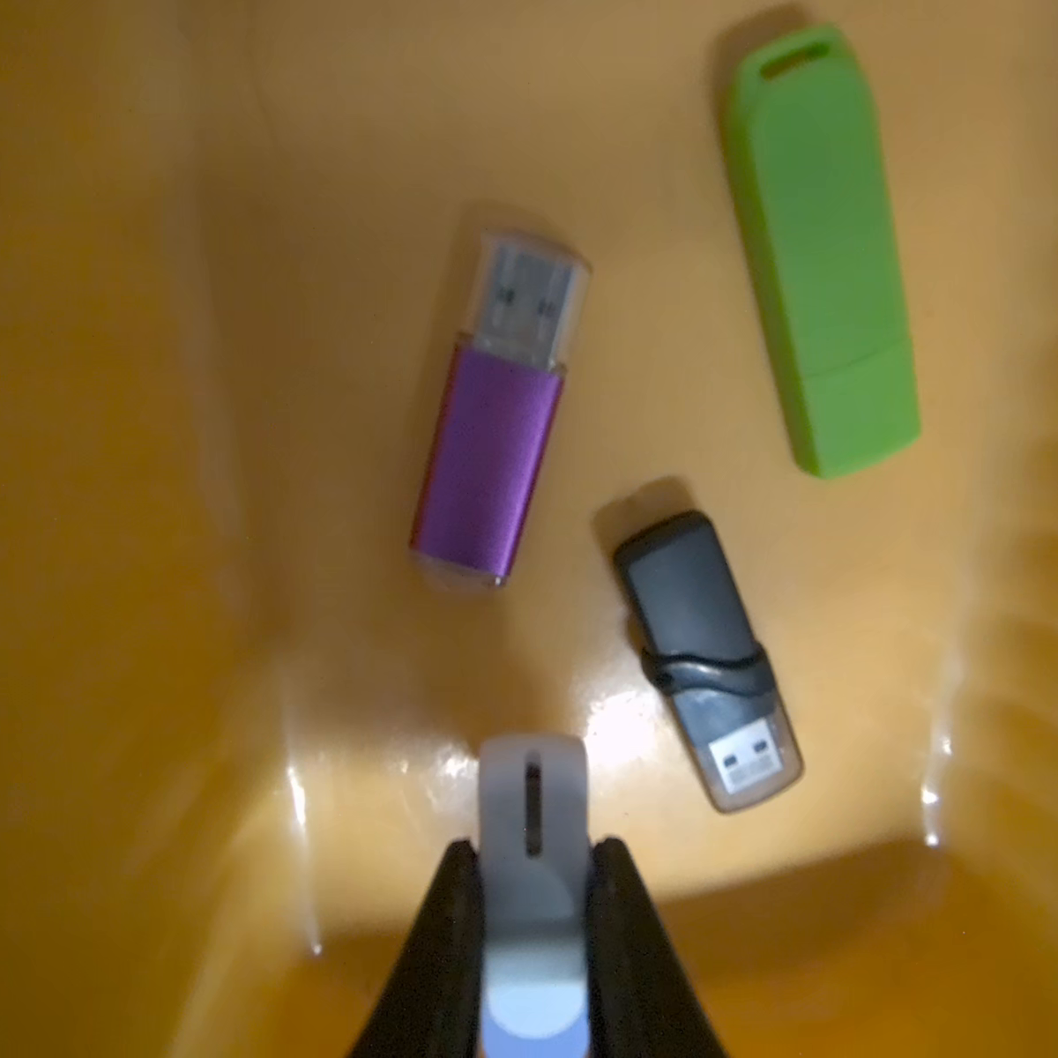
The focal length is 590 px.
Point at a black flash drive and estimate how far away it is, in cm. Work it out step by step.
Location: (704, 659)
Endpoints: (654, 685), (758, 642)
Apparent size = √((758 - 654)² + (685 - 642)²) = 113 px
Real size ≈ 2.0 cm
Distance from the camera = focal length × real size / apparent size = 590 × 2.0 / 113 = 10.4 cm
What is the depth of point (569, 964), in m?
0.069
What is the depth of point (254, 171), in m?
0.083
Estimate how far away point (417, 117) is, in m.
0.083
